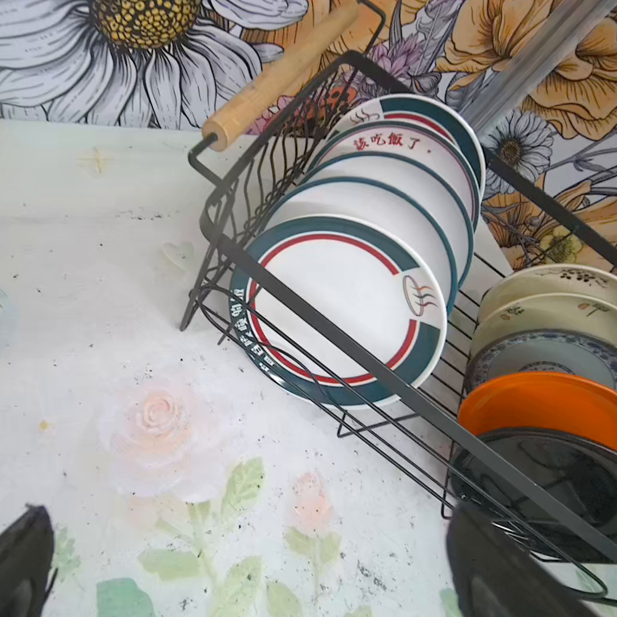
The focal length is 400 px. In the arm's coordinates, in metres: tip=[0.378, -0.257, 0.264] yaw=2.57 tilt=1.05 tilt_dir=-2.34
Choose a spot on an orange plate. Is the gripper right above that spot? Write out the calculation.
Orange plate: at (562, 409)
Going straight down, the gripper lands at: (136, 556)
Error right in the image ≈ 0.338 m
Error up in the image ≈ 0.102 m
Image right, in the arm's axes = (cos(yaw), sin(yaw)) = (cos(2.57), sin(2.57)) = (-0.841, 0.541)
Image up, in the arm's axes = (-sin(yaw), cos(yaw)) = (-0.541, -0.841)
Move = error right * image right + error up * image up = 0.338 * (-0.841, 0.541) + 0.102 * (-0.541, -0.841) = (-0.339, 0.097) m
New position = tip + move = (0.378, -0.257) + (-0.339, 0.097) = (0.039, -0.160) m
Distance to move = sqrt((-0.339)^2 + 0.097^2) = 0.353 m
Lined up (within 0.02 m)? 0.353 >= 0.02, so no
